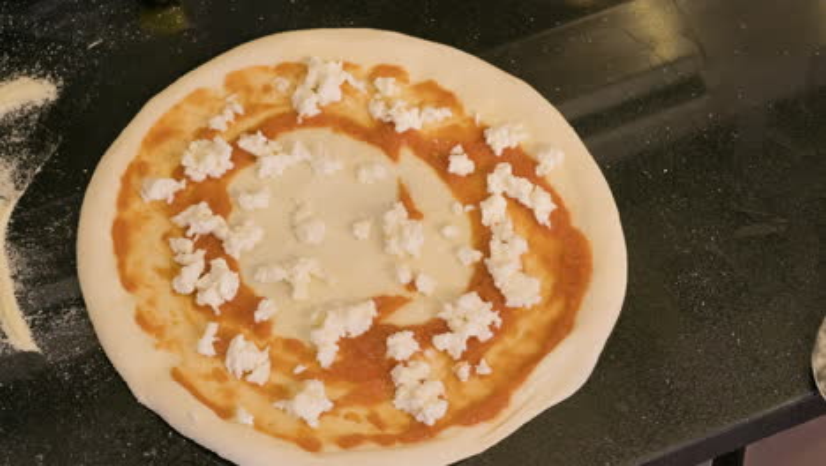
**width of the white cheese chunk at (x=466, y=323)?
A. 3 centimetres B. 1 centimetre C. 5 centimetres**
A.

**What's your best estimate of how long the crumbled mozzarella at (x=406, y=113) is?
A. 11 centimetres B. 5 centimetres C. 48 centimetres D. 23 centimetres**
B.

